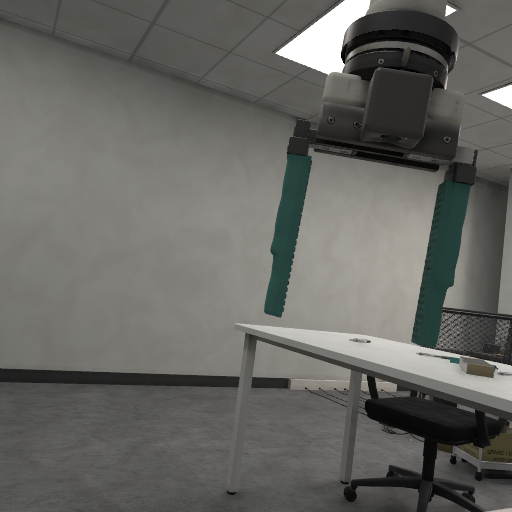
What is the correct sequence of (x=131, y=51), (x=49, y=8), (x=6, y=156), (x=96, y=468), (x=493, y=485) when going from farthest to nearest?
(x=131, y=51)
(x=6, y=156)
(x=49, y=8)
(x=493, y=485)
(x=96, y=468)

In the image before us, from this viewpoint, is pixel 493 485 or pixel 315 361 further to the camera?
pixel 315 361

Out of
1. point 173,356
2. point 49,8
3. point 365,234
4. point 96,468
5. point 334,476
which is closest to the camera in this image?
point 96,468

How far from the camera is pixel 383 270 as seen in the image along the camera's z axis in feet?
17.490

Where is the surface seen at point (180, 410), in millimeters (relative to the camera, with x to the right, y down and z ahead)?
(-539, 1103, 3423)

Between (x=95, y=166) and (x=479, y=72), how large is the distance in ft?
9.955

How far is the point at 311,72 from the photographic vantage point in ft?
12.601

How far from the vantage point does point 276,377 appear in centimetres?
468.5

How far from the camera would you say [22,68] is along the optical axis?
366.6 cm

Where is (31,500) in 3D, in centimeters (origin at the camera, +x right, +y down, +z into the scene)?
(-86.7, 94.4, 185.1)

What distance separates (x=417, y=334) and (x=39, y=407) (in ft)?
10.766

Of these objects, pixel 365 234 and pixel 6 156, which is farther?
pixel 365 234

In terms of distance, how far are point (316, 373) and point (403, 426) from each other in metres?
2.865

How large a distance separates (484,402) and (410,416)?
107.9 centimetres

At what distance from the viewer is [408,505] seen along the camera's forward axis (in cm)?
226.1

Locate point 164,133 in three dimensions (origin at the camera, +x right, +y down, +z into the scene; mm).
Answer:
(-798, -1068, 4180)

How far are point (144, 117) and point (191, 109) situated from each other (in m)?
0.443

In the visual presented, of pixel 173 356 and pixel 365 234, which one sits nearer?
pixel 173 356

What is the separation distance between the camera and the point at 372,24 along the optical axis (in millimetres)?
274

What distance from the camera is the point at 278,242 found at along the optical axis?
0.289 metres

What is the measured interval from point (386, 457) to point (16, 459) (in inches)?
81.30

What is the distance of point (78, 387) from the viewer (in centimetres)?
371.2

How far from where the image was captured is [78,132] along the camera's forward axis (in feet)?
12.634
